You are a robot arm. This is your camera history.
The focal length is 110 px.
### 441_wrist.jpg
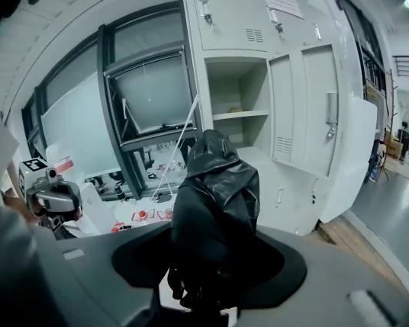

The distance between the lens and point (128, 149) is 3.7 ft.
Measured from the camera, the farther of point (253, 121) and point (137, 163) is point (137, 163).
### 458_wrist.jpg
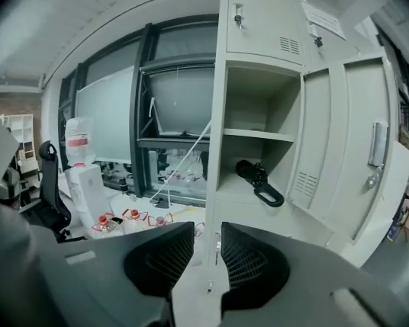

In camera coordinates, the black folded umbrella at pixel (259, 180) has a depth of 1.3 ft.
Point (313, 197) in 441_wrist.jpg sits 1.8 ft from the camera.
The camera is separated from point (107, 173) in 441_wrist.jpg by 4.2 ft.
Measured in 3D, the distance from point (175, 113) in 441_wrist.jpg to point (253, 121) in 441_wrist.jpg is 3.2 ft.
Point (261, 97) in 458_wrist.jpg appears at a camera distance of 2.0 ft.
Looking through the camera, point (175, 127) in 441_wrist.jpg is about 4.3 ft away.
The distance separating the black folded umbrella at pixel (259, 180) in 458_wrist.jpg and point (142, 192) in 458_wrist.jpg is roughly 4.5 ft.
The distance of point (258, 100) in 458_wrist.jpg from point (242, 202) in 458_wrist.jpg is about 2.0 ft.
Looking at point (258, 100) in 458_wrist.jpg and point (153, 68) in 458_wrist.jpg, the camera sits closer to point (258, 100) in 458_wrist.jpg.
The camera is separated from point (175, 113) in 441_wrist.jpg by 4.2 ft.
